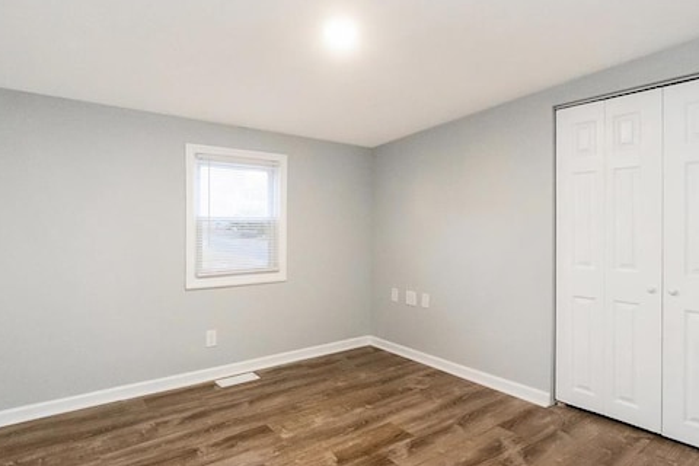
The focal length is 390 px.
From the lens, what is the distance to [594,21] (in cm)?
196

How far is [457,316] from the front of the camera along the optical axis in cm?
365

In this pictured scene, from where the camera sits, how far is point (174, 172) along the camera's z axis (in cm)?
352

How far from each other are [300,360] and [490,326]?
6.42ft

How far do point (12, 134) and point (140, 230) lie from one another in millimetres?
1045

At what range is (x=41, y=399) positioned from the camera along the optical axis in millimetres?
3036

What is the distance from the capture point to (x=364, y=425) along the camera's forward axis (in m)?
2.73

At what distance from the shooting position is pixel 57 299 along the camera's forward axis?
10.1 ft

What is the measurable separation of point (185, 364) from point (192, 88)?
2330 millimetres

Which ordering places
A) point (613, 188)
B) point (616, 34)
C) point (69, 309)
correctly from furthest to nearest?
point (69, 309)
point (613, 188)
point (616, 34)

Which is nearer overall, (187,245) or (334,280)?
(187,245)

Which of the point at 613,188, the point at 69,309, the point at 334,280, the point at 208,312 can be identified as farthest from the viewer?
the point at 334,280

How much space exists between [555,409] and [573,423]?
0.19 m

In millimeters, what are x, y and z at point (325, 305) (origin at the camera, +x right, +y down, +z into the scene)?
(-246, 792, 4372)

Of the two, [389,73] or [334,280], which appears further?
[334,280]

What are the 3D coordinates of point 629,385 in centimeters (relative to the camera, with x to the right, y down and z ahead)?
(189, 102, 252)

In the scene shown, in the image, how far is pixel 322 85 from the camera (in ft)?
9.39

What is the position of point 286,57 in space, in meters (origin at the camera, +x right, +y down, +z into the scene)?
(-0.38, -1.09, 2.43)

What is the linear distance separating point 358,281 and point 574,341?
2.40 m

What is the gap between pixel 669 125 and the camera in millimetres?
2301

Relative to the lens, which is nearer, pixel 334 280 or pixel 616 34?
pixel 616 34

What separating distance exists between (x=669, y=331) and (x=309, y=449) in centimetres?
237

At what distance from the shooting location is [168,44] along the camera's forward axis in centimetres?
228
